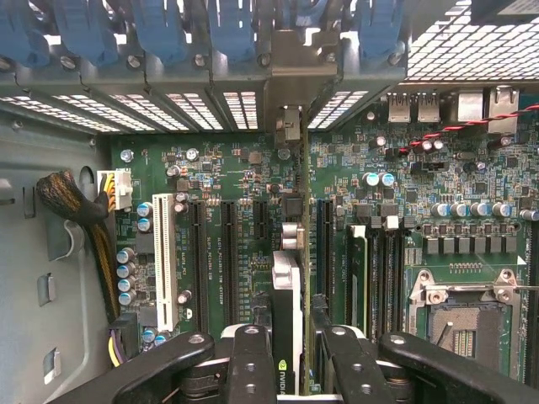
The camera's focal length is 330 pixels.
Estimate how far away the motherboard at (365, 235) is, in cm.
21.9
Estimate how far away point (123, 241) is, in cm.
21.5
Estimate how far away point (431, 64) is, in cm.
15.2
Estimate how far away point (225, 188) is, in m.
0.214
